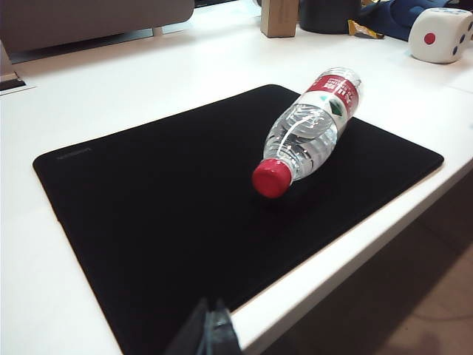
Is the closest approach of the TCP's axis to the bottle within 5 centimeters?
no

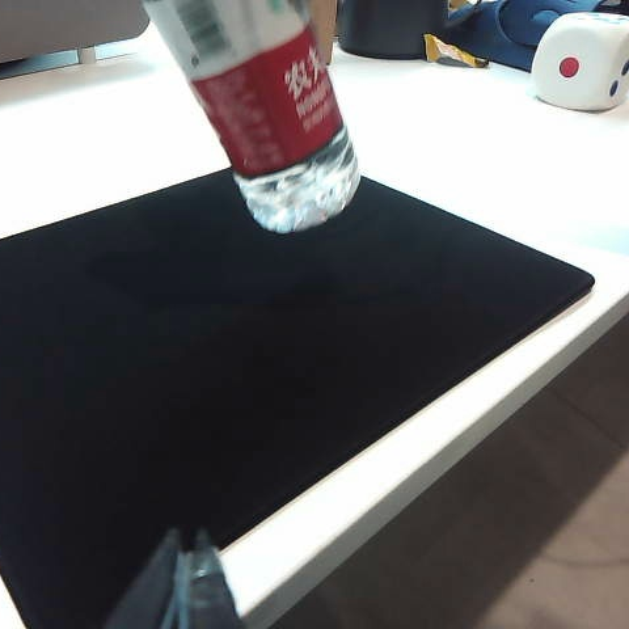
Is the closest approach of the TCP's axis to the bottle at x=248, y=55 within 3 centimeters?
no

